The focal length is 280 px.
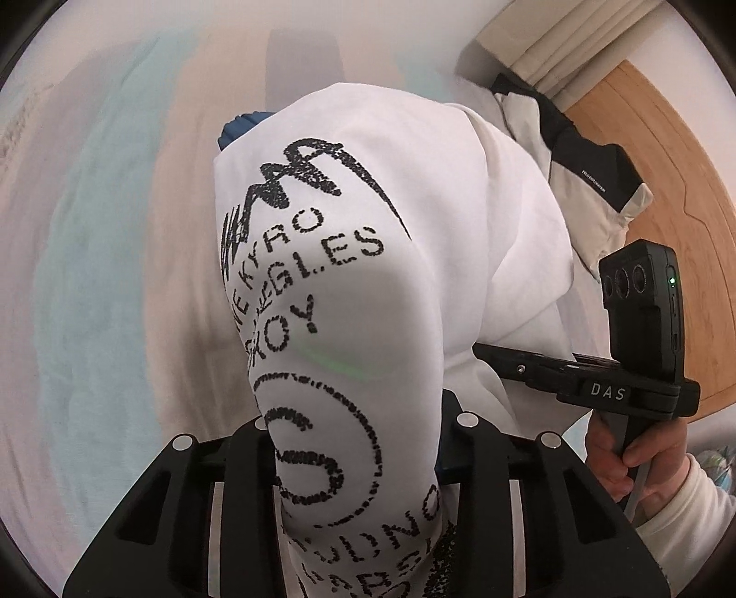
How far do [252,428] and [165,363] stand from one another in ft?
0.496

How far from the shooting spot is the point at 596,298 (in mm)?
542

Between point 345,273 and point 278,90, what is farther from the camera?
point 278,90

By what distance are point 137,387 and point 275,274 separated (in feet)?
0.609

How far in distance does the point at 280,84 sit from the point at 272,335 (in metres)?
0.437

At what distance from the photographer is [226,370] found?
197mm

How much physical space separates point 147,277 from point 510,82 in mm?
1038

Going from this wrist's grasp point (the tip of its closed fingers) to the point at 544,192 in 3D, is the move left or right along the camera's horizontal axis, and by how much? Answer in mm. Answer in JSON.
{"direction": "right", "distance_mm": 141}

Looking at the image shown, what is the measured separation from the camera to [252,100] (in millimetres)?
285

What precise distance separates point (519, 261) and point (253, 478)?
0.600 ft

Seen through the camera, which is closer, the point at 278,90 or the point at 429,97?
the point at 278,90

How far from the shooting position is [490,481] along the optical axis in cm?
5.5

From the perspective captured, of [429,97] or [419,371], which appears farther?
[429,97]

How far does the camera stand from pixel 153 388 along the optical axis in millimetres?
164

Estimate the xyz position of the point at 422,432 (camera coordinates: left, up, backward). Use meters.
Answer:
(-0.014, -0.031, -0.062)

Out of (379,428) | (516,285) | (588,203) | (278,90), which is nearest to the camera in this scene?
(379,428)

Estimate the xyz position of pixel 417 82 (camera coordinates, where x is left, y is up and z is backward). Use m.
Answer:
(-0.118, 0.502, -0.497)

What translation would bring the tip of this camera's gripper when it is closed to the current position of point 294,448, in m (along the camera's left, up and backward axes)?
(0.017, -0.001, 0.068)

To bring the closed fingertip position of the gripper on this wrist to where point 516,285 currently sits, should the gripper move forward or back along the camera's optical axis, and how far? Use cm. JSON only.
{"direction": "forward", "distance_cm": 3.6}

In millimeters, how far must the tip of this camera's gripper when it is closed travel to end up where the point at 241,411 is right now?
120

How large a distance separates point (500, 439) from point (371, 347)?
4.8 cm

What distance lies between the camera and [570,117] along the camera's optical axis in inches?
25.78

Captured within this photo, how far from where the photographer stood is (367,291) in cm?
6.5

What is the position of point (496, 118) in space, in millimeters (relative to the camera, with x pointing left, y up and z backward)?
(-370, 521, -620)

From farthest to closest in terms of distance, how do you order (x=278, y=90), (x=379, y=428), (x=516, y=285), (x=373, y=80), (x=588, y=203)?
(x=588, y=203), (x=373, y=80), (x=278, y=90), (x=516, y=285), (x=379, y=428)

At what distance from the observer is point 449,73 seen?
60.6 cm

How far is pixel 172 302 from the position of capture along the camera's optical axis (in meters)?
0.189
